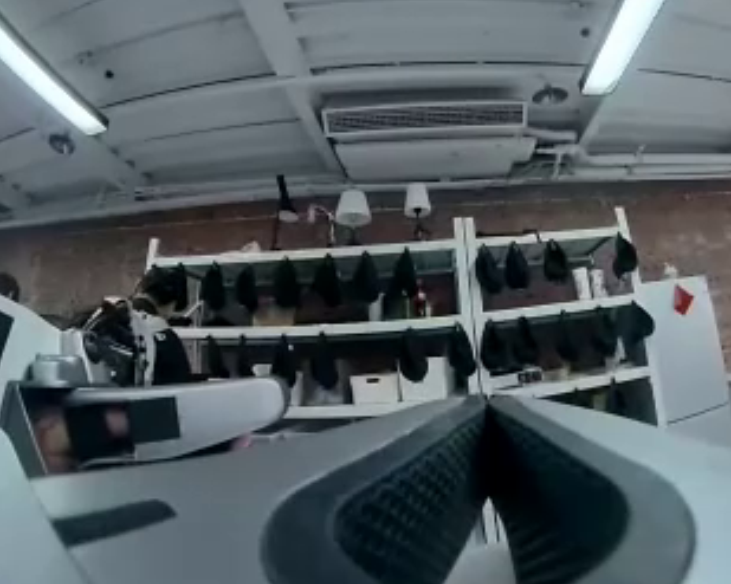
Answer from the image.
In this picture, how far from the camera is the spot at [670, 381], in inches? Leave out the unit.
65.4
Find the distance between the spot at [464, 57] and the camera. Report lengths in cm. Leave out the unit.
193.4
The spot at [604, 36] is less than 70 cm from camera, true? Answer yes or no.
No
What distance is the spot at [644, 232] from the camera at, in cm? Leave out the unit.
248.6
